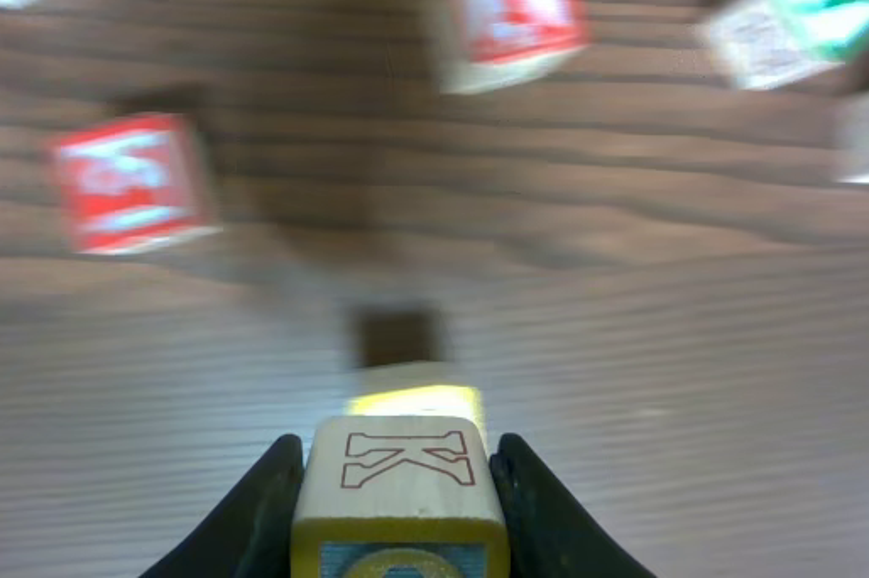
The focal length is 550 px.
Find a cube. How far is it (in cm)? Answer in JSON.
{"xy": [504, 12], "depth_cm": 14.5}
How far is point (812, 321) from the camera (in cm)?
19.6
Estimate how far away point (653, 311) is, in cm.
18.8
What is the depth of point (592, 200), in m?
0.183
